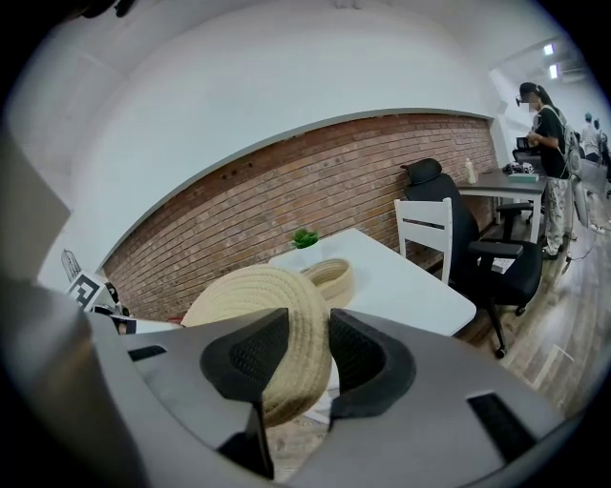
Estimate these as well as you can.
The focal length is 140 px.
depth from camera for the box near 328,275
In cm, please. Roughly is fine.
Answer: 45 centimeters
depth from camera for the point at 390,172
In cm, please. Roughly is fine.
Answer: 91 centimeters
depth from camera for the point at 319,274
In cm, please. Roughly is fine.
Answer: 45 centimeters
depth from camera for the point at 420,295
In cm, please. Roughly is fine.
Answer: 27 centimeters
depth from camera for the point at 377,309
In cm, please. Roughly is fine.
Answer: 30 centimeters
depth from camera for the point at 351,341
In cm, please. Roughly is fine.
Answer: 8 centimeters
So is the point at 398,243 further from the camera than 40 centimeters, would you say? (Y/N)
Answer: Y
